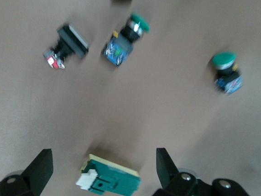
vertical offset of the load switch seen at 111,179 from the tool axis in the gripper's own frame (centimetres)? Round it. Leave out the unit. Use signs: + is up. -13
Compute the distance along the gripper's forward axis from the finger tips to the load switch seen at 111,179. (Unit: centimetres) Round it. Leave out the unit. 14
